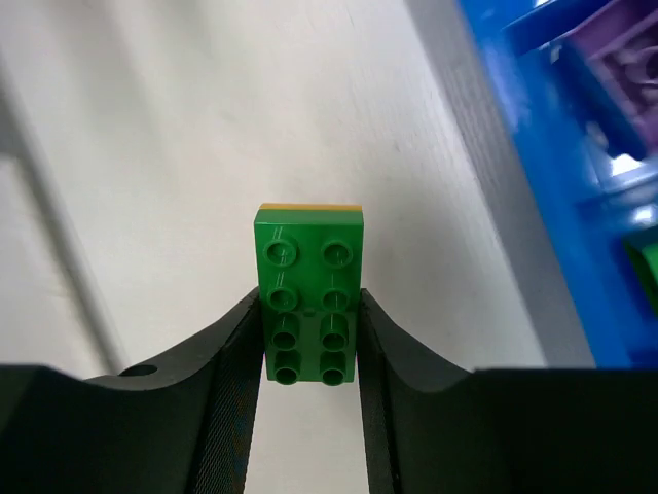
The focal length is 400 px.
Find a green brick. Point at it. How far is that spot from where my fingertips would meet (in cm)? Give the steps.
Where the fingertips would meet: at (312, 298), depth ≈ 14.9 cm
Green brick: at (309, 247), depth ≈ 12.0 cm
Forward = object depth − fingertip depth = 12.0 − 14.9 = -2.9 cm
Right of the fingertips ≈ 0.1 cm
Down from the fingertips ≈ -1.8 cm
Straight-line distance = √(forward² + right² + down²) = √((-2.9)² + 0.1² + (-1.8)²) = 3.4 cm
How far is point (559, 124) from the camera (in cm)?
19.2
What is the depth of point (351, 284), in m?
0.124
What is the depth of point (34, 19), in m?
0.319
